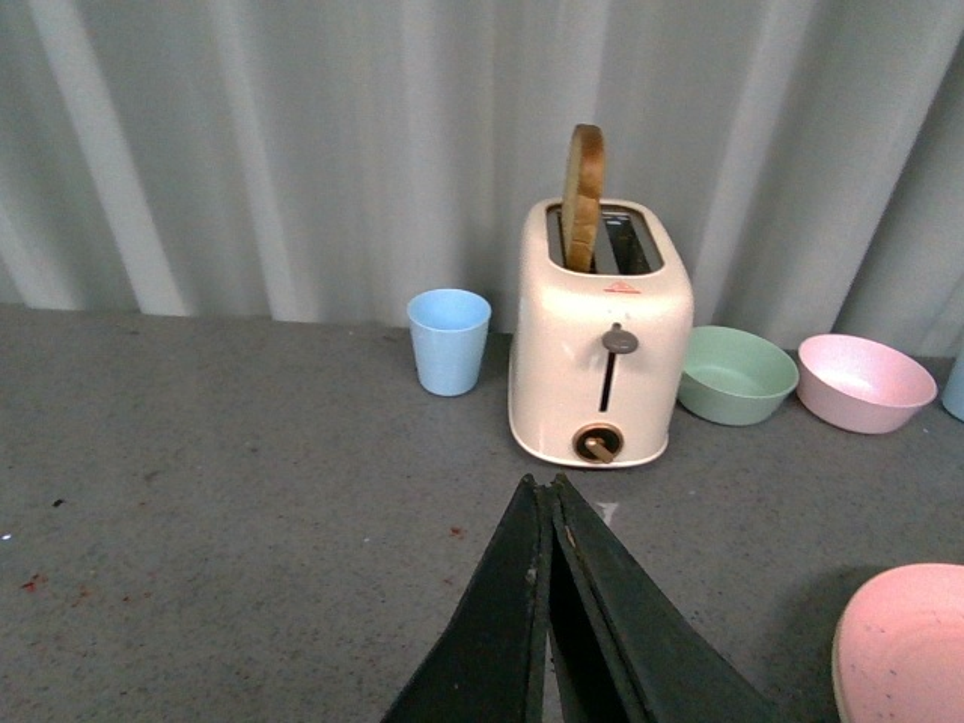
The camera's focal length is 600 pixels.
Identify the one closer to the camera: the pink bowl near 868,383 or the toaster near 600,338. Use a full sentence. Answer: Between the pink bowl near 868,383 and the toaster near 600,338, the lens is nearest to the toaster.
